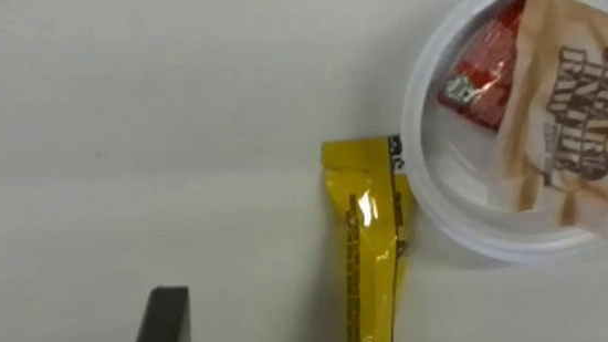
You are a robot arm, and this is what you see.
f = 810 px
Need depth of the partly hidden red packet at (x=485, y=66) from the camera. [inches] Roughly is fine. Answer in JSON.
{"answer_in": 9}
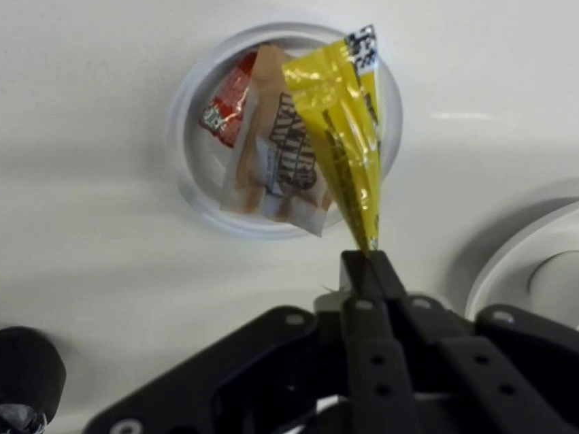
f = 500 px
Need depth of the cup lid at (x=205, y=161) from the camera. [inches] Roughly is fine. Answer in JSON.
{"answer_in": 8}
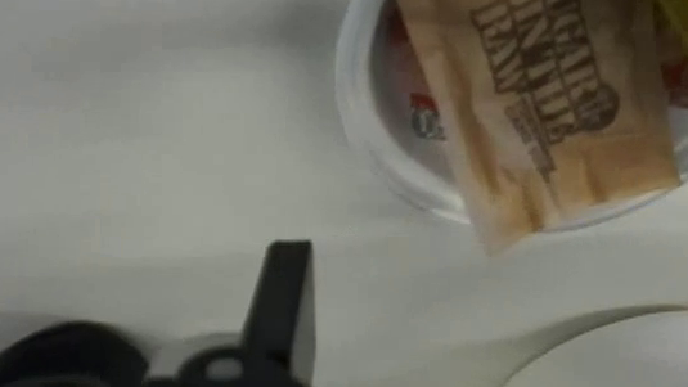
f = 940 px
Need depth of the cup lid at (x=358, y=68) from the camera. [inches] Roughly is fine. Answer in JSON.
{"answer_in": 8}
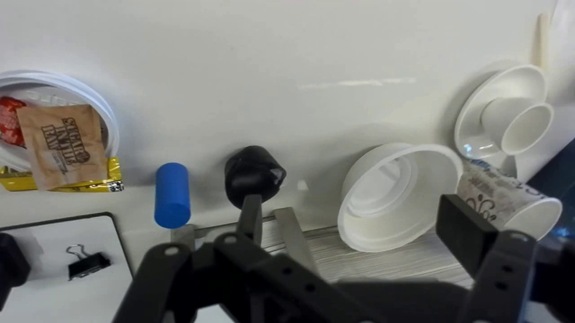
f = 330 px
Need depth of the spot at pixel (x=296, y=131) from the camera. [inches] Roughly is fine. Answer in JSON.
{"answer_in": 13}
